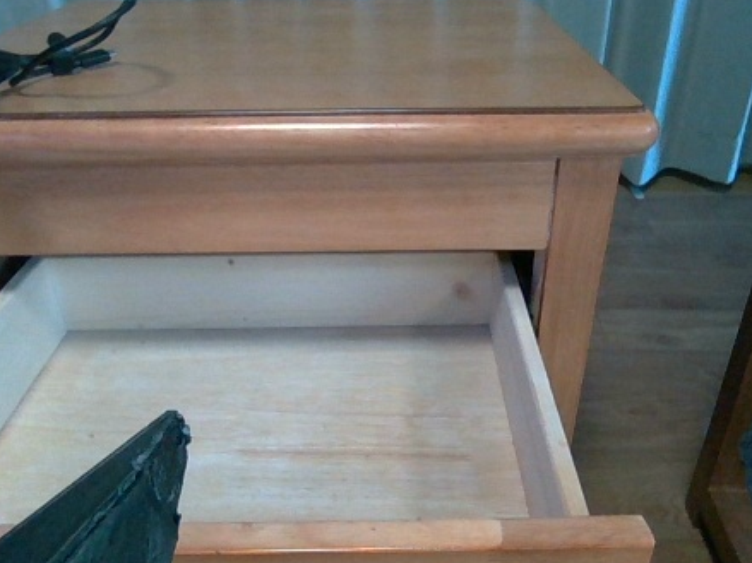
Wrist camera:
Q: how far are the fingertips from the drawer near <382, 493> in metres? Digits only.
0.319

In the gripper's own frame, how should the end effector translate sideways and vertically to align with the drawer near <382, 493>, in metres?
0.017 to the left, 0.243 down

